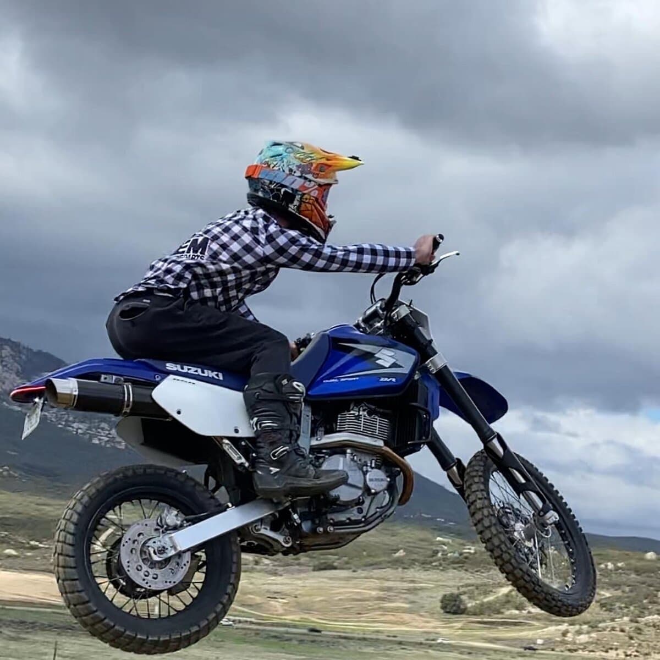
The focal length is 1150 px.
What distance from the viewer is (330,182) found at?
26.1ft

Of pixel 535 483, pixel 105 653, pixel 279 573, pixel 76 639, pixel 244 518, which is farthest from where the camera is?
pixel 279 573

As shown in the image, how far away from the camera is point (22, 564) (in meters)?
75.1

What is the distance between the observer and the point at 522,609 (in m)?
50.4

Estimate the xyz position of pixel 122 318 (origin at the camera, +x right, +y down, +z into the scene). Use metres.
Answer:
(-1.34, -0.08, 7.43)

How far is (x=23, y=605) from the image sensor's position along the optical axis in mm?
49562

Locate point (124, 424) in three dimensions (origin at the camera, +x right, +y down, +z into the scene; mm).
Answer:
(-1401, 642, 7820)

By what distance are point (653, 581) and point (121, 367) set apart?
49651 millimetres

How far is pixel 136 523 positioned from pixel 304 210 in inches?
94.8

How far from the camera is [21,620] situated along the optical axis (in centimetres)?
3850

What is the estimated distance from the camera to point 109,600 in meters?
6.88

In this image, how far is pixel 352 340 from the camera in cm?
806

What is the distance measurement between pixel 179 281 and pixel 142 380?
0.72 meters

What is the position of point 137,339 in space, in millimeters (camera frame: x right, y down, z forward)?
(-1239, 59, 7414)

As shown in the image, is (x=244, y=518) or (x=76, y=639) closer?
(x=244, y=518)

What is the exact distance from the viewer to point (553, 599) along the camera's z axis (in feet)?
27.3

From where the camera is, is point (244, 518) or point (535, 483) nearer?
point (244, 518)

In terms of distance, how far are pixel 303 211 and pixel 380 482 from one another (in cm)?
191

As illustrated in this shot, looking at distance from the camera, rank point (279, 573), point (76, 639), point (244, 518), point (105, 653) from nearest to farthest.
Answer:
point (244, 518) < point (105, 653) < point (76, 639) < point (279, 573)

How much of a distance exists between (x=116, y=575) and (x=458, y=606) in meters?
47.0

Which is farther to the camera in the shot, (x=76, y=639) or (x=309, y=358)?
(x=76, y=639)

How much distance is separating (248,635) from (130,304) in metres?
30.1

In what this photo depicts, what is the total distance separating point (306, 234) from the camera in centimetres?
796
